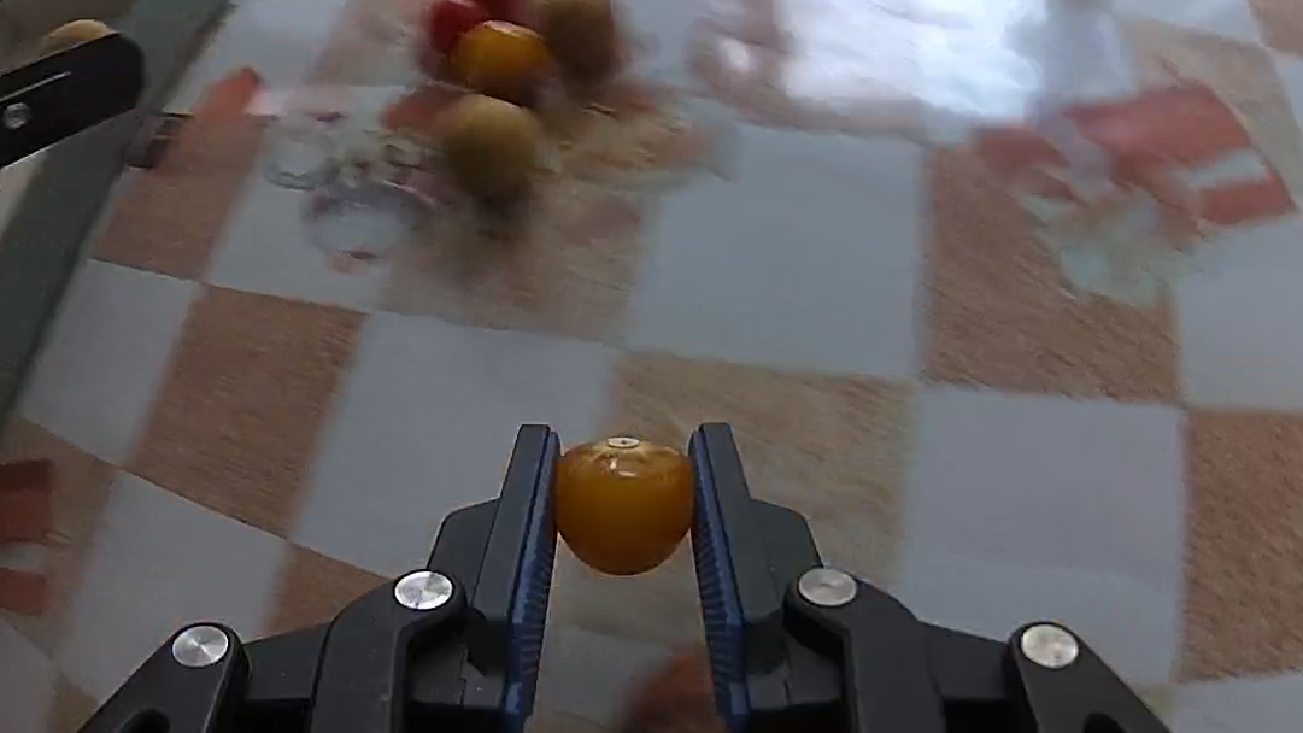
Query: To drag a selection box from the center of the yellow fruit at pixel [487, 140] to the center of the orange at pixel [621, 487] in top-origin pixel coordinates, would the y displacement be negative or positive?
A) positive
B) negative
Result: A) positive
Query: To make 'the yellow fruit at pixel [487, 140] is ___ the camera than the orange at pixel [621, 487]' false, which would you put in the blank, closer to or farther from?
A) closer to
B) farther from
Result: A) closer to
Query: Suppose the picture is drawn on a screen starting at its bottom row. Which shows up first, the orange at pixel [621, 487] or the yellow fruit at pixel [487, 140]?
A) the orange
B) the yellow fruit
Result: A) the orange
